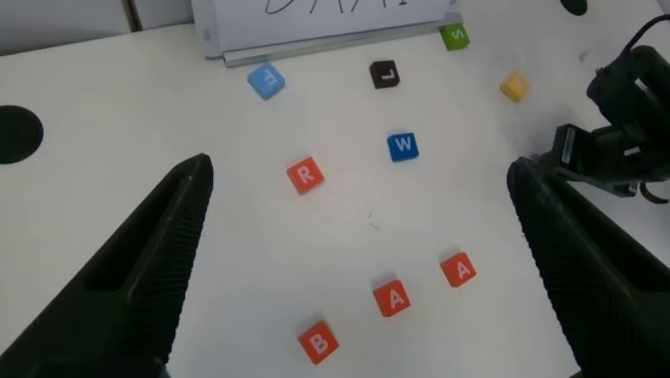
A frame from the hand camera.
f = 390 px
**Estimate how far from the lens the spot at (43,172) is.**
14.3 in.

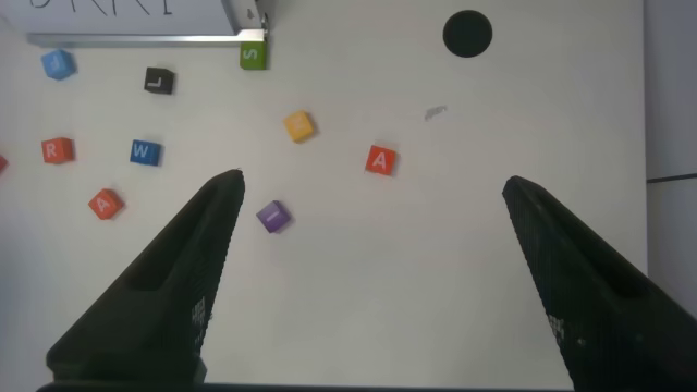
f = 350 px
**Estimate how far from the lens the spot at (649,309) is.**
3.0 in.

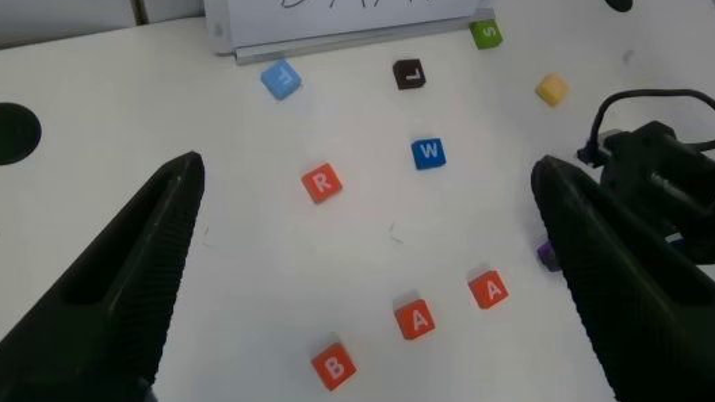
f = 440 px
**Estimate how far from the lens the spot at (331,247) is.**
17.1 in.

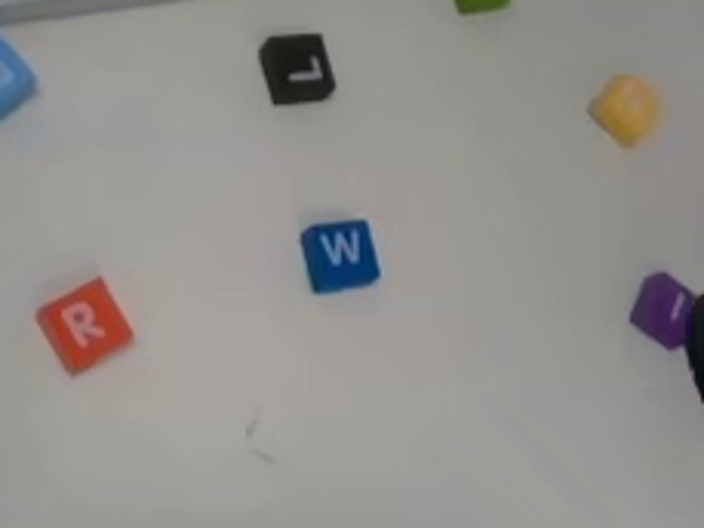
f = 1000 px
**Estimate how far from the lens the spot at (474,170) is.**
21.0 in.

